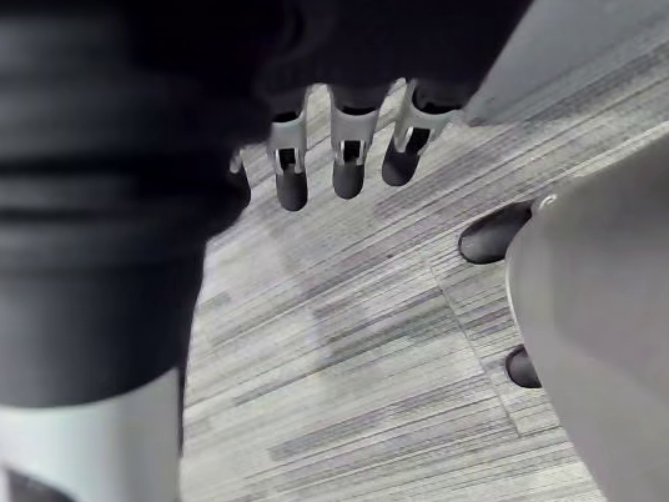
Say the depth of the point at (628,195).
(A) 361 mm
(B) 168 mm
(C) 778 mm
B
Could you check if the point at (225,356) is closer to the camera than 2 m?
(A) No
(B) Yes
B
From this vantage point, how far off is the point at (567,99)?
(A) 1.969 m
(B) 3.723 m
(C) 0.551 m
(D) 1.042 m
C
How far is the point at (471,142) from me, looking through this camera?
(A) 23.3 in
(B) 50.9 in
A
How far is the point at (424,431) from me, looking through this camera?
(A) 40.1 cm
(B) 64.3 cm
B
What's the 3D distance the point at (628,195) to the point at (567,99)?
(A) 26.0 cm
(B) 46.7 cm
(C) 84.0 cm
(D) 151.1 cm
B
